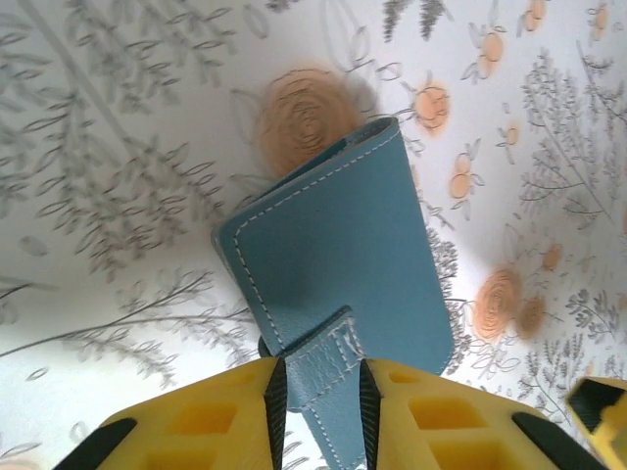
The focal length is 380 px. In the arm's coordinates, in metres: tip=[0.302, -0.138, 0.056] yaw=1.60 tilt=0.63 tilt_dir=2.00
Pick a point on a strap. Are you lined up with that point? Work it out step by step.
Strap: at (328, 357)
Going straight down, the gripper lands at: (293, 349)
Offset right in the picture: about 0.012 m
Offset up in the picture: about -0.006 m
Picture right, in the arm's axes = (cos(yaw), sin(yaw)) = (cos(1.60), sin(1.60)) = (-0.029, 1.000)
Picture up, in the arm's axes = (-sin(yaw), cos(yaw)) = (-1.000, -0.029)
Move = offset right * picture right + offset up * picture up = 0.012 * (-0.029, 1.000) + (-0.006) * (-1.000, -0.029) = (0.006, 0.012) m
Target = tip + move = (0.302, -0.138) + (0.006, 0.012) = (0.308, -0.126) m
Distance to move = sqrt(0.006^2 + 0.012^2) = 0.013 m
Lined up (within 0.02 m)? 0.013 < 0.02, so yes
